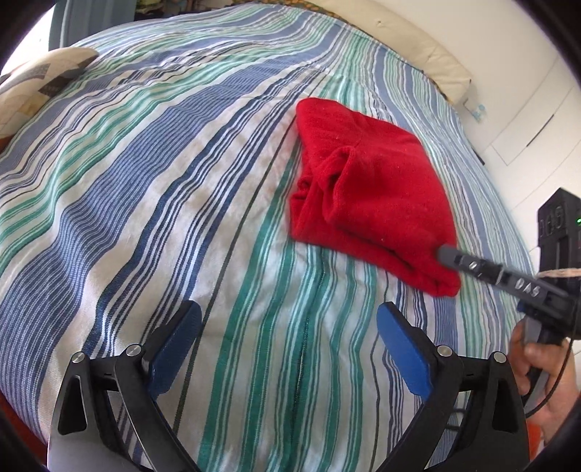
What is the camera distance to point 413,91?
0.934 m

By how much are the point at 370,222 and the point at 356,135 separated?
0.132 meters

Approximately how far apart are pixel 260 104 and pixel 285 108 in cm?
3.3

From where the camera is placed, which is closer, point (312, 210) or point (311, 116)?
point (312, 210)

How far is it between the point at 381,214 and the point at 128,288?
0.580ft

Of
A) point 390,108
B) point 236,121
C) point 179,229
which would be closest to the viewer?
point 179,229

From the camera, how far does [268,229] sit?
0.150 meters

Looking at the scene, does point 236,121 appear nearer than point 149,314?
No

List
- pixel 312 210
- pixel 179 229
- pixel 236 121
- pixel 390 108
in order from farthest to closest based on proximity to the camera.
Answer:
1. pixel 390 108
2. pixel 236 121
3. pixel 312 210
4. pixel 179 229

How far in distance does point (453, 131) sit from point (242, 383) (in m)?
1.486

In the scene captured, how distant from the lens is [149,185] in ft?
0.438

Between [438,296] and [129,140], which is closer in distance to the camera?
[129,140]

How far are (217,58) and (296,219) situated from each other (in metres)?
0.367

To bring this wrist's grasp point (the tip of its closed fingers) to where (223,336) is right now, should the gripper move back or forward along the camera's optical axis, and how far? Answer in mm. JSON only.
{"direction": "back", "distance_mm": 23}

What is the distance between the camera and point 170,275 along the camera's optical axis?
112 mm

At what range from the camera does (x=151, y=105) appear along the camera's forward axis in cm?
17.7

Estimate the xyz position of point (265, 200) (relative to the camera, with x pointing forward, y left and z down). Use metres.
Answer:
(0.161, 0.015, -0.029)

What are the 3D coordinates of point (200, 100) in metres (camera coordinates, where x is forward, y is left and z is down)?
(0.204, 0.097, -0.159)

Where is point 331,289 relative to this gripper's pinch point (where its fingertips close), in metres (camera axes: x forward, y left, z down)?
(0.013, -0.030, -0.003)

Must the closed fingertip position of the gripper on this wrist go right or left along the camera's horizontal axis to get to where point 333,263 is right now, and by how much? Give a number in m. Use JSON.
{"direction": "right", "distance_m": 0.034}

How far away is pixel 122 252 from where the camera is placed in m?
0.105

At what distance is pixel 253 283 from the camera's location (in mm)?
129

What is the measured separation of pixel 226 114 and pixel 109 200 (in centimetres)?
14.7

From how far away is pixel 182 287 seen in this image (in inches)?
4.42

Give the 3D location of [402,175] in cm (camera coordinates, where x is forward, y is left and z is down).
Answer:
(19.7, -11.7, -6.6)

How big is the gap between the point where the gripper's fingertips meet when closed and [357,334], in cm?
5.4

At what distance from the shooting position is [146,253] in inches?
4.40
